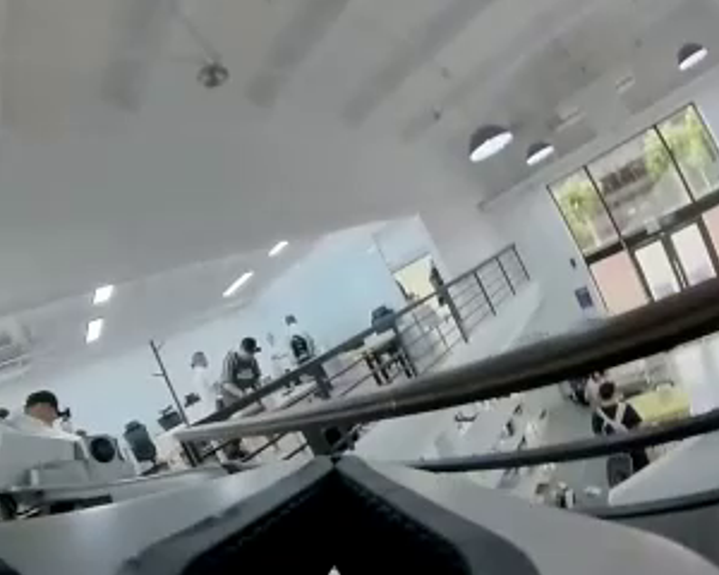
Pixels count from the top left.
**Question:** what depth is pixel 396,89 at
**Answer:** 4.74 m

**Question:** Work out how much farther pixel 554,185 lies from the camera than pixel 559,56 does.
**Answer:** 2.17 m

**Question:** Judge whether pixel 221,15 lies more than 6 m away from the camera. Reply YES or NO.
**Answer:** NO

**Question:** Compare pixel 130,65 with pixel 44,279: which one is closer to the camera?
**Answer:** Pixel 44,279

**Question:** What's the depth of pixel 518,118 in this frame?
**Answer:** 6.52 m

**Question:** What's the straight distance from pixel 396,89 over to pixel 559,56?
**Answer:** 3.25 m

